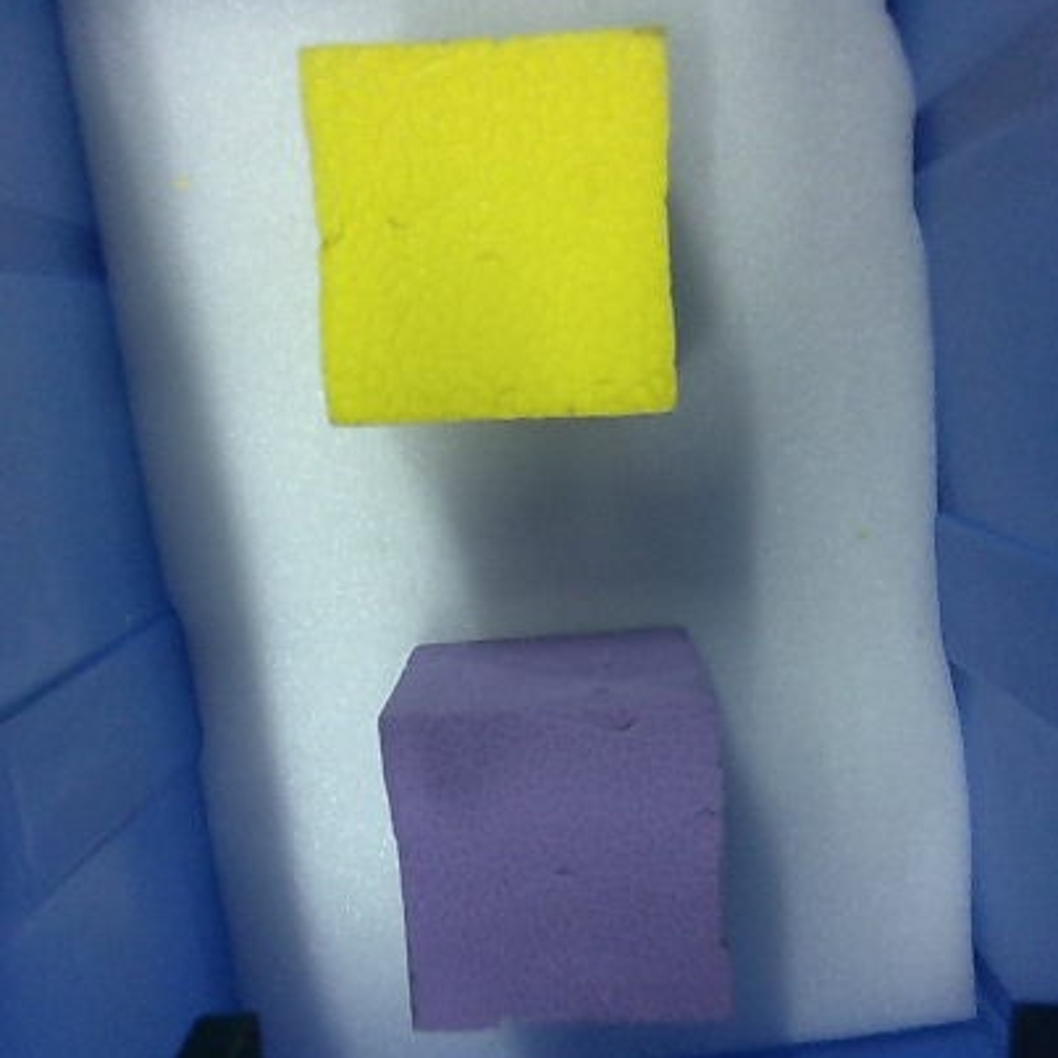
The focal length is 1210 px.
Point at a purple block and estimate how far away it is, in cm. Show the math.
Location: (563, 825)
Opposite edges: (398, 837), (726, 825)
Size in the image = √((726 − 398)² + (837 − 825)²) = 328 px
Real size ≈ 5.8 cm
Distance = focal length × real size / size in the image = 1210 × 5.8 / 328 = 21.4 cm
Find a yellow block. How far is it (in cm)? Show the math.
Location: (492, 229)
Opposite edges: (483, 39), (497, 419)
Size in the image = √((497 − 483)² + (419 − 39)²) = 380 px
Real size ≈ 5.9 cm
Distance = focal length × real size / size in the image = 1210 × 5.9 / 380 = 18.8 cm
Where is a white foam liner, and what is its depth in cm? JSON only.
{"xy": [841, 762], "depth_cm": 27.5}
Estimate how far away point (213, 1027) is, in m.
0.13
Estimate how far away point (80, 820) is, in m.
0.22
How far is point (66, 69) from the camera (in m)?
0.25
